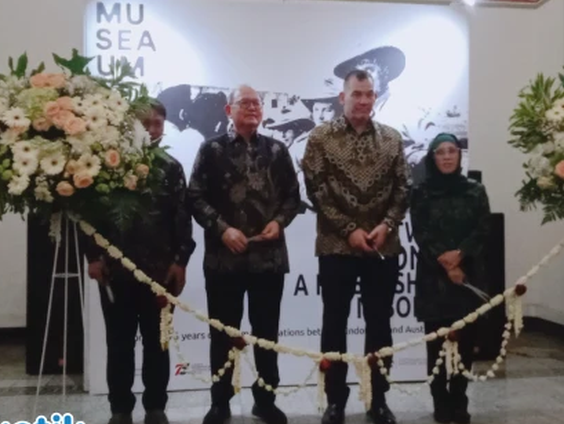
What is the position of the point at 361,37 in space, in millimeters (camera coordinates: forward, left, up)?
(3833, -470, 1019)

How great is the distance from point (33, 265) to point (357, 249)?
2115 millimetres

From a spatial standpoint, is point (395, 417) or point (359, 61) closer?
point (395, 417)

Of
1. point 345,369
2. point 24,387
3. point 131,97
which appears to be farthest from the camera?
point 24,387

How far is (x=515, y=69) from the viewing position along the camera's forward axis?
5.23m

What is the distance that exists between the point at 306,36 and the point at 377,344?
186 cm

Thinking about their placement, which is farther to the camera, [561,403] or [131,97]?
[561,403]

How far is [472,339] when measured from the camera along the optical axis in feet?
9.98

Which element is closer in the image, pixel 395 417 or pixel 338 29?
pixel 395 417

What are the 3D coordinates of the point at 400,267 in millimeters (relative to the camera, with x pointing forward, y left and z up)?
(3782, -693, -322)

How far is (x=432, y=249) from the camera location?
2.99 meters

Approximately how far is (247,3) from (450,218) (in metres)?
1.76

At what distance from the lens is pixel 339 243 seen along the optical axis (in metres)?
2.94

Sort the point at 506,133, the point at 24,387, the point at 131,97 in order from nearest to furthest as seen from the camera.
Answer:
1. the point at 131,97
2. the point at 24,387
3. the point at 506,133

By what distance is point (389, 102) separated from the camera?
383cm

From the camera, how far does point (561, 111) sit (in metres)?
2.59

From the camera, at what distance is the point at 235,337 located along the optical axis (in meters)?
2.78

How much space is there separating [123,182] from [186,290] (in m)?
1.42

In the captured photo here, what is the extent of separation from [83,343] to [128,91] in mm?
2013

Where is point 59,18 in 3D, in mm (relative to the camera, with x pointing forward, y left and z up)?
(4929, 1643, 1429)

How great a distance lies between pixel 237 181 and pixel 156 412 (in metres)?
1.11

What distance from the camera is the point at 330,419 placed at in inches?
116

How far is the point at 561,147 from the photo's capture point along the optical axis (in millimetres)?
2579
